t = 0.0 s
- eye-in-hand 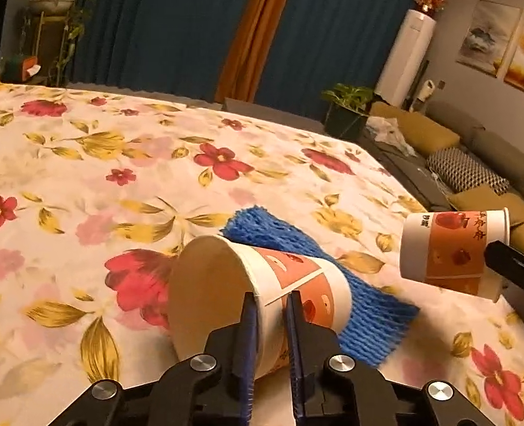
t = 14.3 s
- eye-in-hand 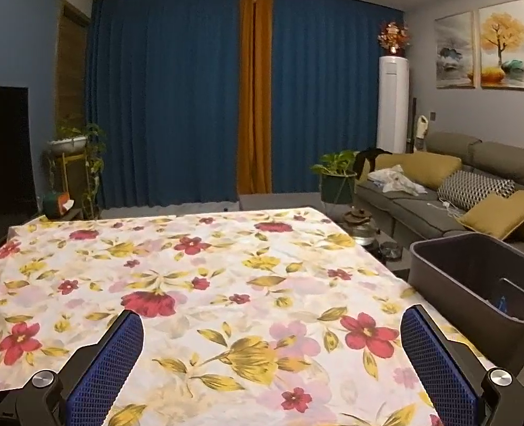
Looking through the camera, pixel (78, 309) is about 14 in away.
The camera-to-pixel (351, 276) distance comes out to 18 in.
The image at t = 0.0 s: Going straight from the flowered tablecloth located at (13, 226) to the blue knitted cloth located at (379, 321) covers 10 in.
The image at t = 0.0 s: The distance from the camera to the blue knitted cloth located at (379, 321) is 8 in.
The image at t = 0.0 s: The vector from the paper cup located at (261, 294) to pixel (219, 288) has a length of 1 in.
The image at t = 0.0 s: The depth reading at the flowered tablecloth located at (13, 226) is 7 in.
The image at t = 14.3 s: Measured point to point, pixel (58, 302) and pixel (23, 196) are 63 in apart.
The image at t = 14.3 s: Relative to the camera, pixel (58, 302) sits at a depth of 15 in.
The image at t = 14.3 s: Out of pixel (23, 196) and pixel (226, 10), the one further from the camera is pixel (226, 10).
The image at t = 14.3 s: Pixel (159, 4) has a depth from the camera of 107 in.
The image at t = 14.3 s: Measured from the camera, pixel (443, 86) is 105 in away.
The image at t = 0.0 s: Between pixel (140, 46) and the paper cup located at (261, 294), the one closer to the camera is the paper cup located at (261, 294).
